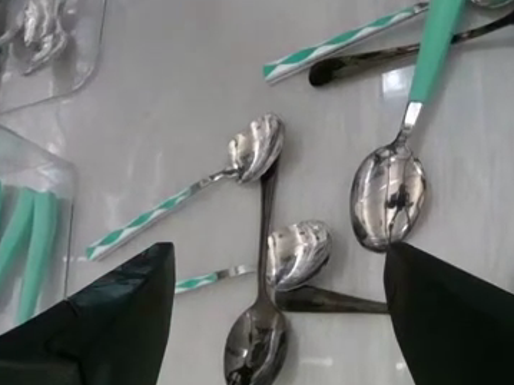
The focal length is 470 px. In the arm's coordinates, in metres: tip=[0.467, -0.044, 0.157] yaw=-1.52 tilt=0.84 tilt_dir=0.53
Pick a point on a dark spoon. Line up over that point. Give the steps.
Dark spoon: pixel (257, 335)
Going straight down, the gripper lands at: (393, 323)
Error right in the picture ~ -0.070 m
Error up in the picture ~ -0.004 m
Picture right, in the arm's axes = (cos(yaw), sin(yaw)) = (cos(-1.52), sin(-1.52)) = (0.051, -0.999)
Picture up, in the arm's axes = (-sin(yaw), cos(yaw)) = (0.999, 0.051)
Move = error right * picture right + error up * picture up = -0.070 * (0.051, -0.999) + (-0.004) * (0.999, 0.051) = (-0.008, 0.070) m
Target = tip + move = (0.467, -0.044) + (-0.008, 0.070) = (0.459, 0.026) m
Distance to move = sqrt((-0.008)**2 + 0.070**2) = 0.070 m
Already lined up (within 0.02 m)? 0.070 >= 0.02, so no
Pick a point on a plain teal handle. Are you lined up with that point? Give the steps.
Plain teal handle: pixel (434, 43)
Going straight down, the gripper lands at: (393, 323)
Error right in the picture ~ 0.043 m
Error up in the picture ~ 0.145 m
Picture right, in the arm's axes = (cos(yaw), sin(yaw)) = (cos(-1.52), sin(-1.52)) = (0.051, -0.999)
Picture up, in the arm's axes = (-sin(yaw), cos(yaw)) = (0.999, 0.051)
Move = error right * picture right + error up * picture up = 0.043 * (0.051, -0.999) + 0.145 * (0.999, 0.051) = (0.147, -0.036) m
Target = tip + move = (0.467, -0.044) + (0.147, -0.036) = (0.614, -0.080) m
Distance to move = sqrt(0.147**2 + (-0.036)**2) = 0.151 m
Lined up (within 0.02 m)? 0.151 >= 0.02, so no
